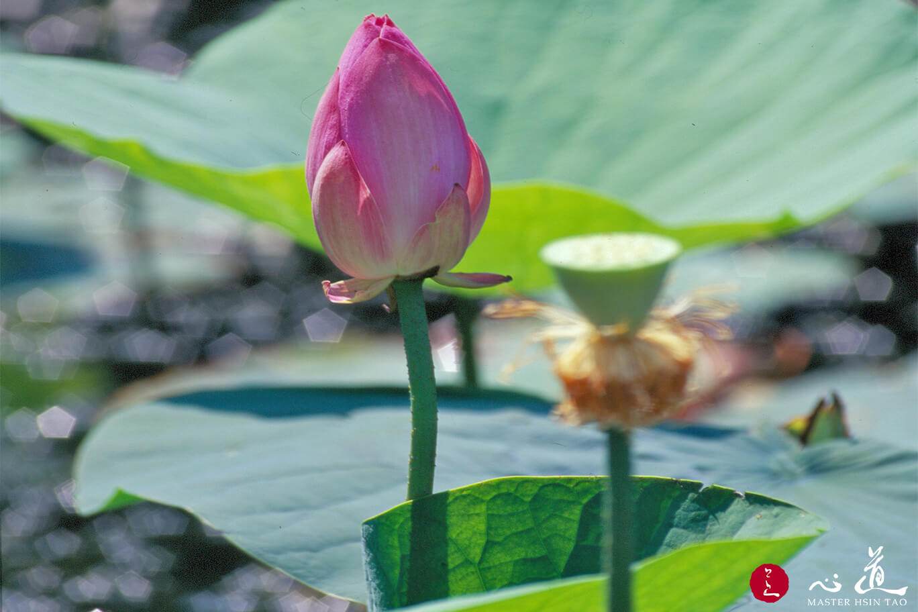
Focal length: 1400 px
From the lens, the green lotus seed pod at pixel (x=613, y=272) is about 0.53m away.
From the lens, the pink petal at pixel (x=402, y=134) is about 0.52m away.
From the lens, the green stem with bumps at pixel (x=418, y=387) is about 0.53m away.
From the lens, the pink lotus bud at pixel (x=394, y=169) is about 0.52m away.
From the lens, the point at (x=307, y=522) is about 0.73m away.
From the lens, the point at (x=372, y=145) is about 0.52m away.
